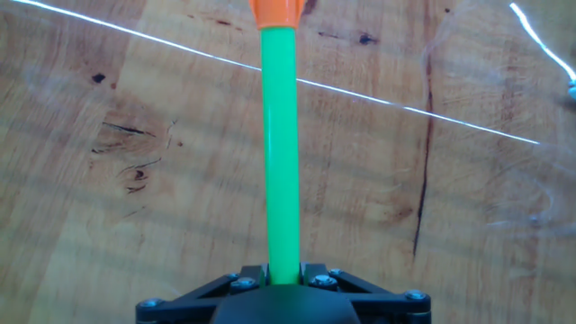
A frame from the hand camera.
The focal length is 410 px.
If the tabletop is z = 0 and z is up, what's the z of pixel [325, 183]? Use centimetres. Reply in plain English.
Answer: Pixel [325, 183] is 0.0 centimetres above the tabletop.
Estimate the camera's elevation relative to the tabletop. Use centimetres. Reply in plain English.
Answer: The camera is 32.9 centimetres above the tabletop.
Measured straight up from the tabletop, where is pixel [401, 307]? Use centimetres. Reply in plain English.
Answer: Measured up from the tabletop, pixel [401, 307] is at 21.0 centimetres.
